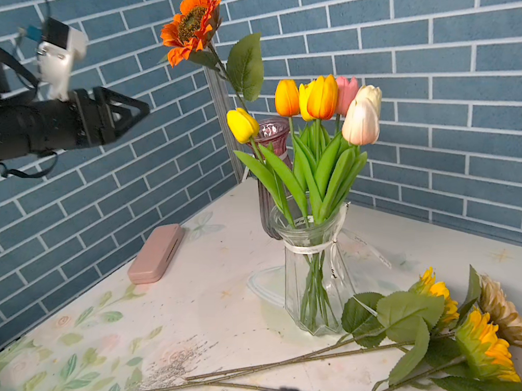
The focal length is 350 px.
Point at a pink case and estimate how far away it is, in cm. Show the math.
Position in the image: (146, 272)
Endpoints: (138, 283), (176, 224)
Apparent size = √((176 − 138)² + (283 − 224)²) = 70 px
Physical size ≈ 15.3 cm
Depth = focal length × physical size / apparent size = 350 × 15.3 / 70 = 76.5 cm
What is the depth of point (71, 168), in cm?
73.6
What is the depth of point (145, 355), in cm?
56.7
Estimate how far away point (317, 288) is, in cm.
48.8
